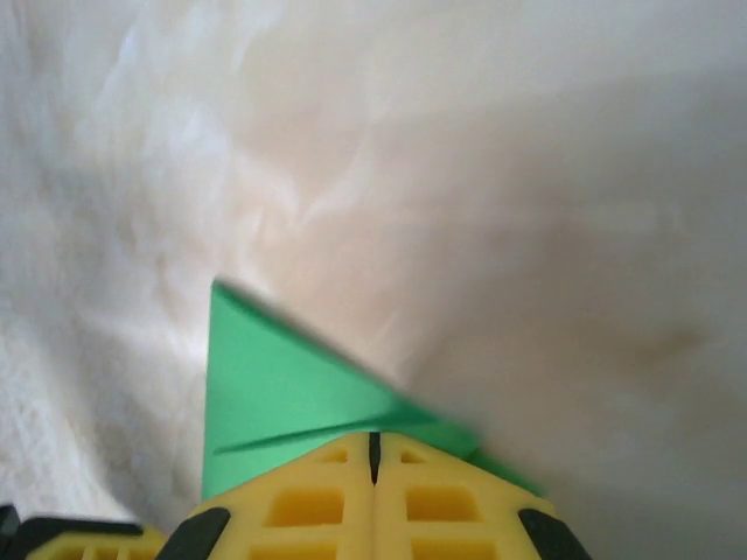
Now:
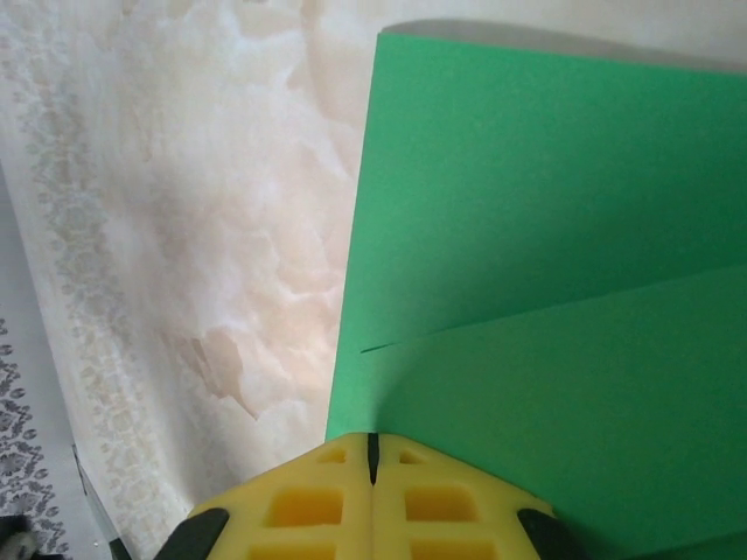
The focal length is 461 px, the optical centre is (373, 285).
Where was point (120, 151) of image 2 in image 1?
[32, 278]
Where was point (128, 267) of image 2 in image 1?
[38, 363]
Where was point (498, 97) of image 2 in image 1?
[242, 342]
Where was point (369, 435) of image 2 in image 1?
on the gripper
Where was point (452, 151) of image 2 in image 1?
[228, 358]
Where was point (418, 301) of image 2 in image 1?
[223, 427]
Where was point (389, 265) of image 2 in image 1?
[208, 406]
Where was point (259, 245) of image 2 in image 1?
[139, 376]
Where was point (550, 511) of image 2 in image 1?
on the gripper
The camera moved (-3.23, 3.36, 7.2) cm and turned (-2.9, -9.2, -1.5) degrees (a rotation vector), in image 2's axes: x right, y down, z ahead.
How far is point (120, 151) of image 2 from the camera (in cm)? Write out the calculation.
In image 1: (32, 278)
Lens distortion: small
Without the rotation = (32, 278) rotated by (2.9, 9.2, 1.5) degrees = (135, 249)
Shift in y = 249 - 151 = 98 px
Pixels from centre = 249 - 285 = -36 px
Depth = (focal length * move down - pixels from centre * move ahead) / shift = (461 * 3.36 - (-36) * 7.2) / 98 = (1548.96 - (-259.2)) / 98 = 1808.16 / 98 = 18.5 cm
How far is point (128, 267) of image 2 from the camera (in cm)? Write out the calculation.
In image 1: (38, 363)
Lens distortion: small
Without the rotation = (38, 363) rotated by (2.9, 9.2, 1.5) degrees = (140, 326)
Shift in y = 326 - 267 = 59 px
Pixels from centre = 326 - 285 = 41 px
Depth = (focal length * move down - pixels from centre * move ahead) / shift = (461 * 3.36 - 41 * 7.2) / 59 = (1548.96 - 295.2) / 59 = 1253.76 / 59 = 21.3 cm
